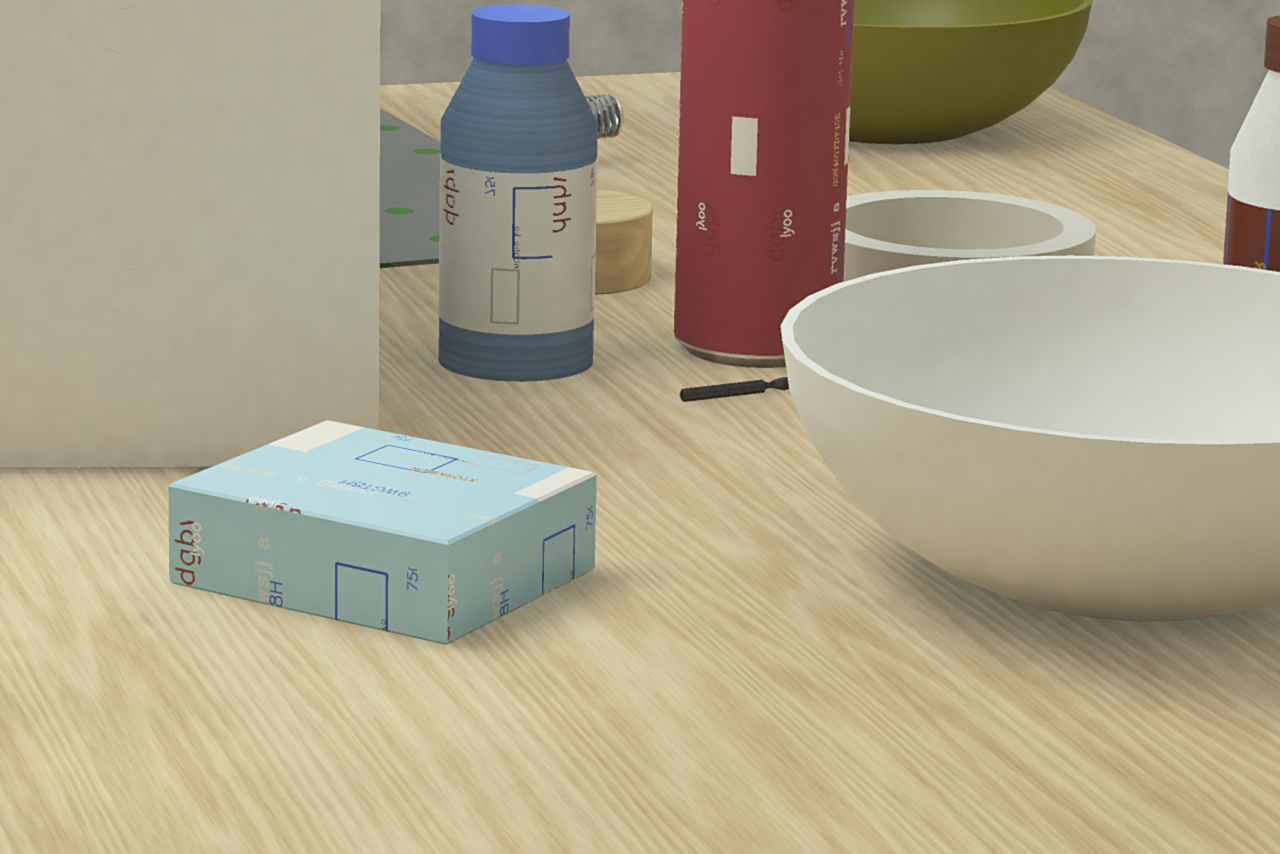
Query: Distance of the bowl at (1061, 375) from the lens (inches)? Leave out the unit.
Result: 42.9
Query: Which lies at a shorter distance from the camera: the bottle at (518, 204) or the surface at (216, 777)?
Result: surface at (216, 777)
Query: What's the straight distance from the box at (383, 530) over to the bowl at (1061, 375) (inches)? Leave out the unit.
Result: 9.0
Query: How far does the surface at (213, 118) sit from the bottle at (518, 204) (inches)? Leave out the unit.
Result: 5.4
Query: Please report the distance between the lens and the box at (383, 530). Give it in inches. Leave out the unit.
Result: 37.7
